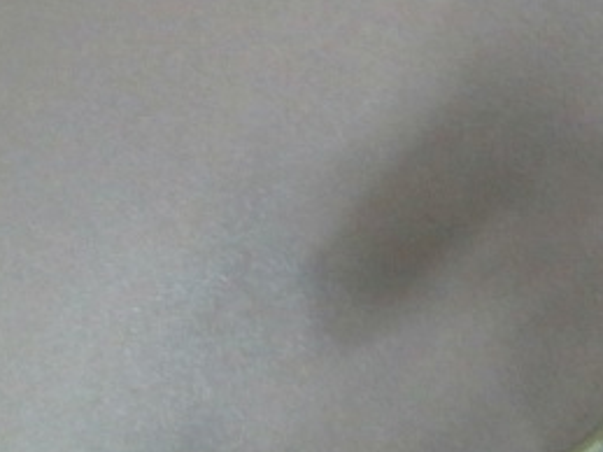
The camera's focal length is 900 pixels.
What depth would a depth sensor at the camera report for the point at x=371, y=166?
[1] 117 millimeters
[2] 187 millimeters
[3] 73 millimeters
[2] 187 millimeters
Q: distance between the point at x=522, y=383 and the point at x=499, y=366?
6 millimeters
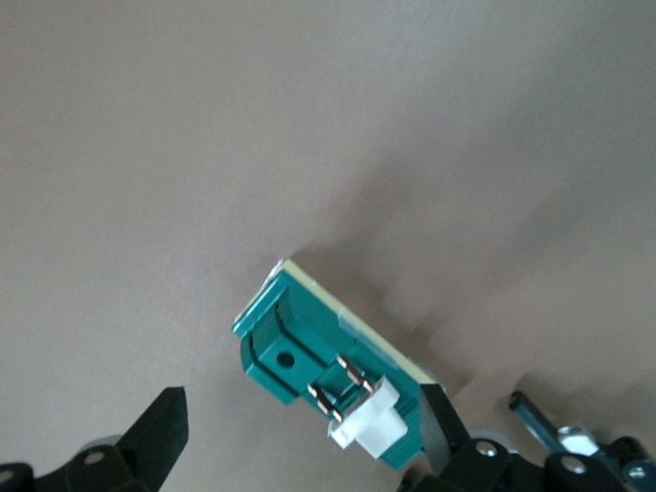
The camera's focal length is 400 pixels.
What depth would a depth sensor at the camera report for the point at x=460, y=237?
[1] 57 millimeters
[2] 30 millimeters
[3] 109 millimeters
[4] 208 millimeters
[4] 208 millimeters
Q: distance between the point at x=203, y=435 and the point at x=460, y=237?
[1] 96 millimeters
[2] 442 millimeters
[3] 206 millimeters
[3] 206 millimeters
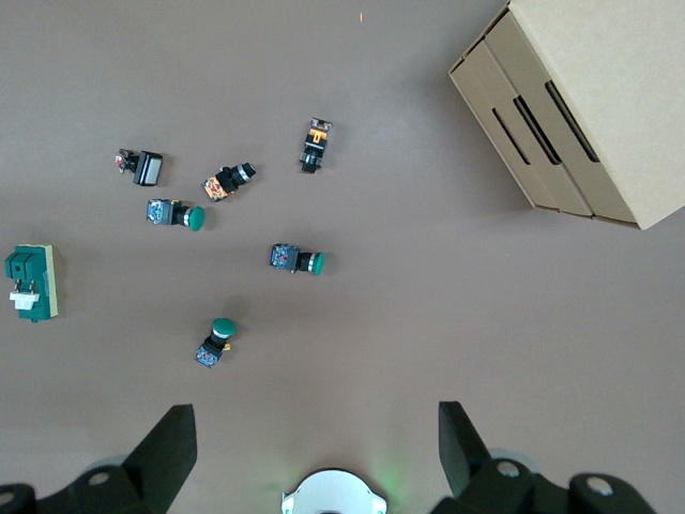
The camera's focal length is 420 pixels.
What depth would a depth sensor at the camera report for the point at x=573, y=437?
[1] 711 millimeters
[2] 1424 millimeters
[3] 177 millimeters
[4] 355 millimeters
[1] 711 millimeters
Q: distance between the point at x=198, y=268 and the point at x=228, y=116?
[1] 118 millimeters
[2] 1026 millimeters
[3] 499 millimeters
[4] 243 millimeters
[4] 243 millimeters
